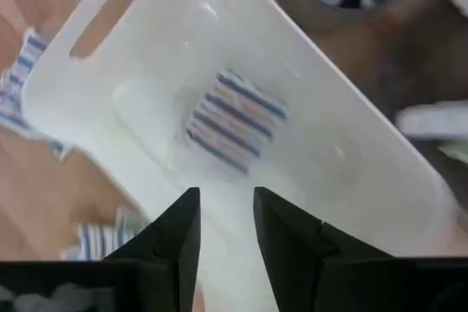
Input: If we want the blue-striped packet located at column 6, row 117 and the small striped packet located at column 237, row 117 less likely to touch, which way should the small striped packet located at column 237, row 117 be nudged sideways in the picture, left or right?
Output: Right.
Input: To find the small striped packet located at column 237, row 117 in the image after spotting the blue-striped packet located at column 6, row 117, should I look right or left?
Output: Right.
